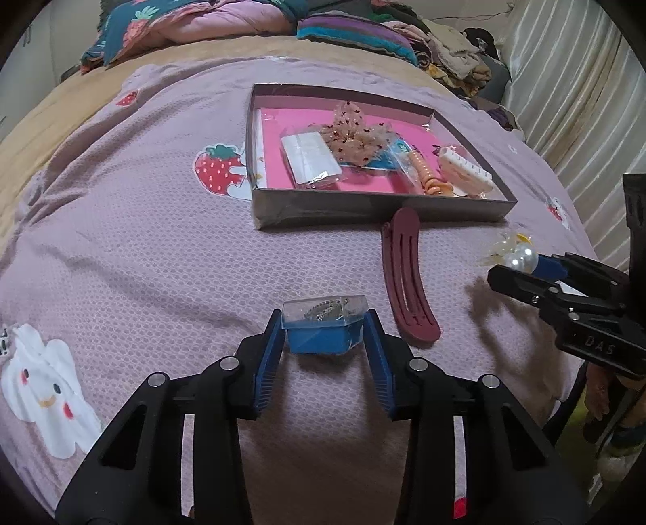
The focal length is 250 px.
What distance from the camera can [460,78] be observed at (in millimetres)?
1178

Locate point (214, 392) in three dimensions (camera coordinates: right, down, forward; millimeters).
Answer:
(-32, 40, 61)

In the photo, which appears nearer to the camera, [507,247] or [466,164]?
[507,247]

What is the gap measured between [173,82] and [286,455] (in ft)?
1.753

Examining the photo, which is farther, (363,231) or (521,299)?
(363,231)

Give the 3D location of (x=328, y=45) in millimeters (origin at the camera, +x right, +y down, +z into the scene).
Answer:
(23, -885, 759)

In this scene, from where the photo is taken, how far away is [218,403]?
5.7 centimetres

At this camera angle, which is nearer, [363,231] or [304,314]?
[304,314]

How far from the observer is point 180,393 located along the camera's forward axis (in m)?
0.062

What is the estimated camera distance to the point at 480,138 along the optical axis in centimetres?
41.0

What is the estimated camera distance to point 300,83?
361mm

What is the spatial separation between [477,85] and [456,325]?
201.2 cm

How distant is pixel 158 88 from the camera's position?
0.934 ft

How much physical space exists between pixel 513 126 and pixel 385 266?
1.777 m

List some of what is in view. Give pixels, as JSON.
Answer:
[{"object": "tan sheet", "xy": [60, 105]}]

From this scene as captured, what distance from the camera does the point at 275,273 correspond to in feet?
0.534

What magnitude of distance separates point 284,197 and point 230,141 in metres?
0.132

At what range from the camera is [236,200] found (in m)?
0.195
